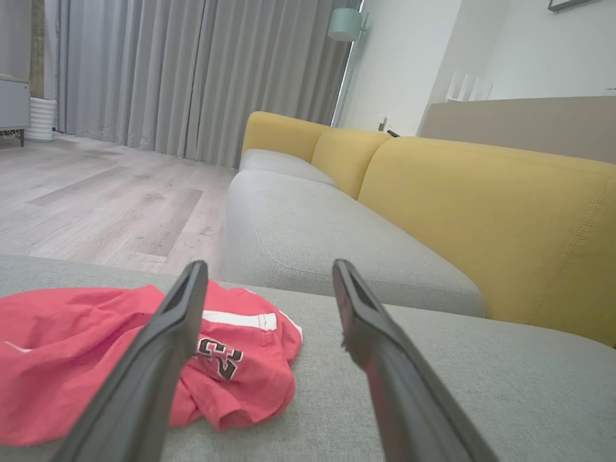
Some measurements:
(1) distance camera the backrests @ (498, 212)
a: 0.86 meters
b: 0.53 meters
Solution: a
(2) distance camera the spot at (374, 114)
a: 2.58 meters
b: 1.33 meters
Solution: a
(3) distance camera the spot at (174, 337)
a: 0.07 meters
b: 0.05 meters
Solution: a
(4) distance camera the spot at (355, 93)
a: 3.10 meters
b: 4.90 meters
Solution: a
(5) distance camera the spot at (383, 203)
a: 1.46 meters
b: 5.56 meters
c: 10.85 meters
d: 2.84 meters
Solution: a
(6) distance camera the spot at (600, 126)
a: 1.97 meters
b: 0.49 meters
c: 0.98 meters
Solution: c
